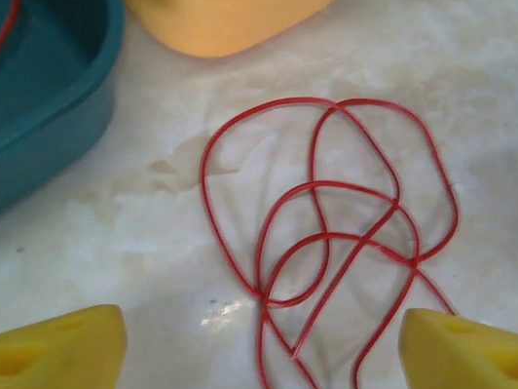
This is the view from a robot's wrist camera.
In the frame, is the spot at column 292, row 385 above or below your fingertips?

Below

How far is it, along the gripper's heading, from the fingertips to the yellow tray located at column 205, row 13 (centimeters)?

12.2 cm

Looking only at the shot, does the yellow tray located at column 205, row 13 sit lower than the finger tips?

No

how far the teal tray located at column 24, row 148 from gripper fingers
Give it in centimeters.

9.2 cm

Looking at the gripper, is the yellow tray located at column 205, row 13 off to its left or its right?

Left

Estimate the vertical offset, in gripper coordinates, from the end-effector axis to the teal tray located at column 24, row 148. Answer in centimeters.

Up: 3.0 cm

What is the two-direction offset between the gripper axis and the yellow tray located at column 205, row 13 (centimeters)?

Left: 2.6 cm / up: 6.7 cm

